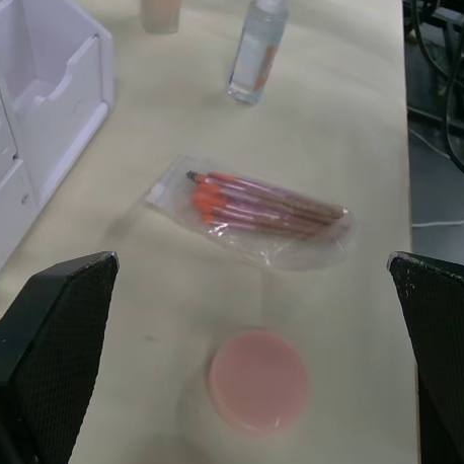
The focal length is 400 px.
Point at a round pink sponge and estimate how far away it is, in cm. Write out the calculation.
Pixel: (256, 374)
Edges: (237, 336), (279, 429)
Apparent size = √((279 − 237)² + (429 − 336)²) = 102 px
Actual size ≈ 5.3 cm
Depth = focal length × actual size ÷ apparent size = 400 × 5.3 ÷ 102 = 20.8 cm
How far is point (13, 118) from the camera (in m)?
0.188
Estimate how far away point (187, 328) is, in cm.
23.6
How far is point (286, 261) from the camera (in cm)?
27.4
